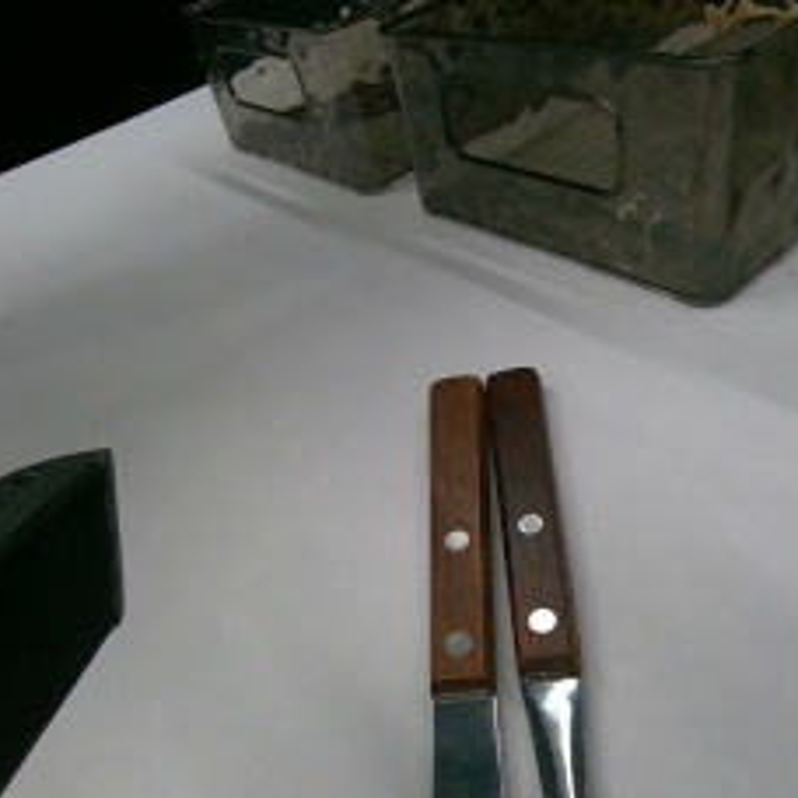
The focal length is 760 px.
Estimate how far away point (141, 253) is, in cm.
37.2
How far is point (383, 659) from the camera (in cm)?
17.2
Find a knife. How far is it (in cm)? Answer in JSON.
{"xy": [463, 642], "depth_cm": 16.0}
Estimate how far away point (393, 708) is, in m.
0.163
